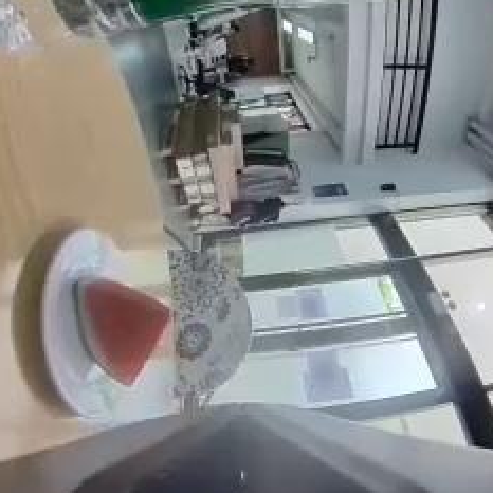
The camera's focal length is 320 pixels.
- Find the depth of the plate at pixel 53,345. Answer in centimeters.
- The depth is 17.8 cm.
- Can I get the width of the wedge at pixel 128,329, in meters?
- About 0.069 m, judging by the image.
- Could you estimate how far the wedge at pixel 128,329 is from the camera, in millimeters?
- 218 mm, roughly.
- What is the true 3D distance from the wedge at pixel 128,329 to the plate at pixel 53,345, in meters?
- It comes to 0.054 m.
